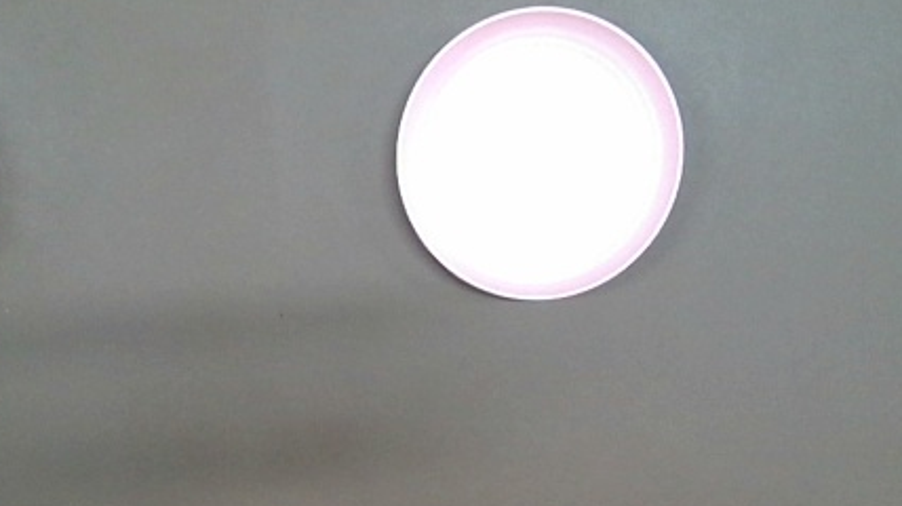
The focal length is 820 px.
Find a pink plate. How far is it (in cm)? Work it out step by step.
Position in the image: (542, 154)
Edge pixels: (435, 258), (643, 49)
Size in pixels = sqrt((643 - 435)^2 + (258 - 49)^2) = 295 px
Real size: about 19.9 cm
Depth = focal length * real size / size in pixels = 820 * 19.9 / 295 = 55.3 cm
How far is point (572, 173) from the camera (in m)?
0.577
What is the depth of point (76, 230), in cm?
61.1
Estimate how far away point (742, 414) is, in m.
0.618
